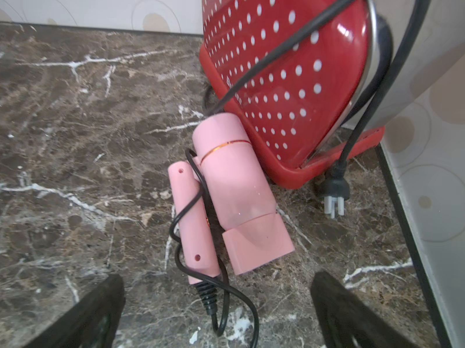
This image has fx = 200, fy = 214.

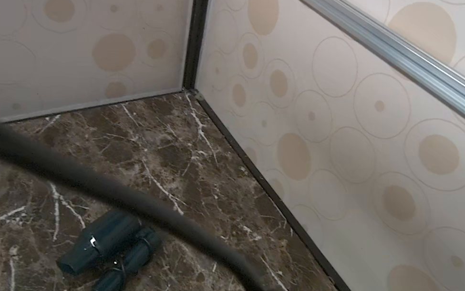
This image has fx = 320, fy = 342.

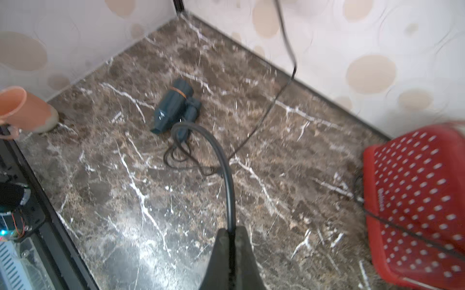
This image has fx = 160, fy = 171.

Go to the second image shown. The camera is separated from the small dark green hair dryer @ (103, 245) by 54 centimetres.
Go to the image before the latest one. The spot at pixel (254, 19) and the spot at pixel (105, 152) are 44 centimetres apart.
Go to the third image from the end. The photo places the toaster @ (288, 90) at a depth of 18 centimetres.
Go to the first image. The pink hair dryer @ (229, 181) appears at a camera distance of 21 centimetres.
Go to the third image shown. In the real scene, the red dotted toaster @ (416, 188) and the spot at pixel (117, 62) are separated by 87 centimetres, point to point.
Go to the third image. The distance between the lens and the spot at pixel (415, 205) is 28 centimetres.
